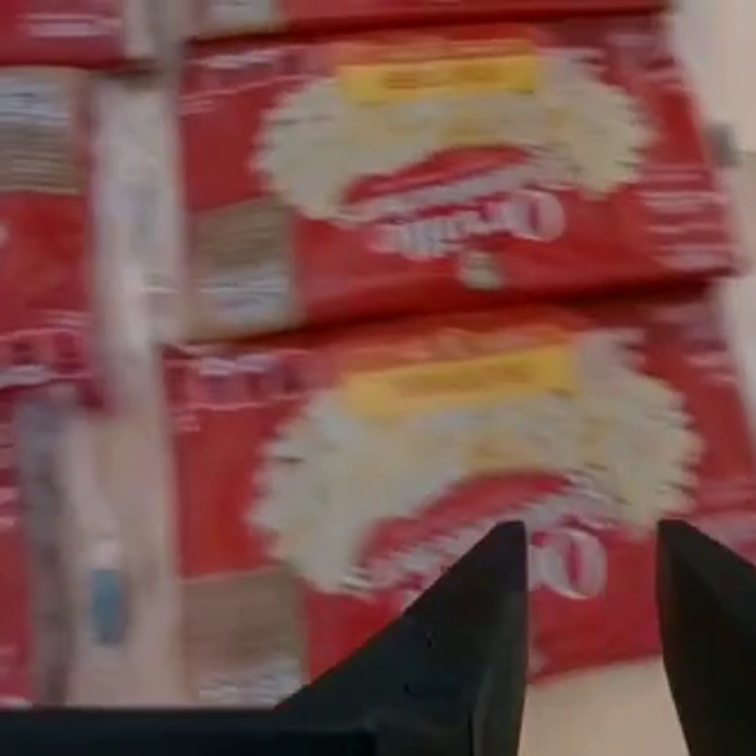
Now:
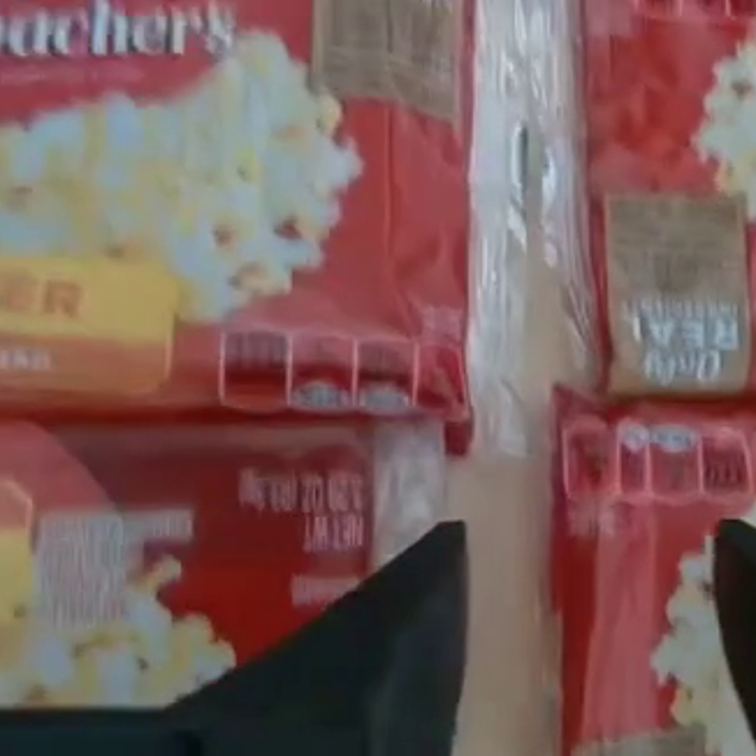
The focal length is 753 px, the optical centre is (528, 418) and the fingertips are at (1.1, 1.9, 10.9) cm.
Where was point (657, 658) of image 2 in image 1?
[246, 516]
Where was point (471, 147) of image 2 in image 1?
[91, 204]
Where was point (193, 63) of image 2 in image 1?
out of view
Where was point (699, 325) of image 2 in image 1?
[258, 283]
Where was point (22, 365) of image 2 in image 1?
out of view
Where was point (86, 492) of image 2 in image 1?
out of view
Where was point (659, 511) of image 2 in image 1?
[246, 413]
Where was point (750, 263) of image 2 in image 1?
[295, 234]
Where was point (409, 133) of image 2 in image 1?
[39, 206]
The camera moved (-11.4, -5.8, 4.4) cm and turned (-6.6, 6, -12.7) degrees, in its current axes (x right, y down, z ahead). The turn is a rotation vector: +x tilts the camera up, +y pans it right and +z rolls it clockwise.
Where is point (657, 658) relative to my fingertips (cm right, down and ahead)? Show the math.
Match in image 1: (246, 516)
Lens distortion: small
Corrected for the turn = (246, 516) rotated by (6.6, -6, 12.7) degrees = (148, 356)
Parallax in x = 148 - 657 = -509 px
Pixels from centre = 148 - 528 = -380 px
Depth = (focal length · move right - pixels from centre · move ahead) / parallax = (753 · (-11.4) - (-380) · 4.4) / (-509) = (-8584.2 - (-1672)) / (-509) = -6912.2 / (-509) = 13.6 cm
Right of the camera = (x - centre x) · depth / focal length = (657 - 528) · 13.6 / 753 = 2.3 cm
Down from the camera = (y - centre y) · depth / focal length = (658 - 418) · 13.6 / 753 = 4.3 cm
From the fingertips = (right, down, depth) - fingertips = (2.3, 4.3, 13.6) - (1.1, 1.9, 10.9) = (1.2, 2.4, 2.7) cm
If I closed now, would that point be between the fingertips? no
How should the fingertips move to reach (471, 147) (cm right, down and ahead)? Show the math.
Match in image 1: (91, 204)
Lens distortion: small
Corrected for the turn = (91, 204) rotated by (6.6, -6, 12.7) degrees = (30, -25)
Parallax in x = 30 - 471 = -441 px
Pixels from centre = 30 - 528 = -498 px
Depth = (focal length · move right - pixels from centre · move ahead) / parallax = (753 · (-11.4) - (-498) · 4.4) / (-441) = (-8584.2 - (-2191.2)) / (-441) = -6393 / (-441) = 14.5 cm
Right of the camera = (x - centre x) · depth / focal length = (471 - 528) · 14.5 / 753 = -1.1 cm
Down from the camera = (y - centre y) · depth / focal length = (147 - 418) · 14.5 / 753 = -5.2 cm
From the fingertips = (right, down, depth) - fingertips = (-1.1, -5.2, 14.5) - (1.1, 1.9, 10.9) = (-2.2, -7.1, 3.6) cm
If I closed now, would that point be between the fingertips? no
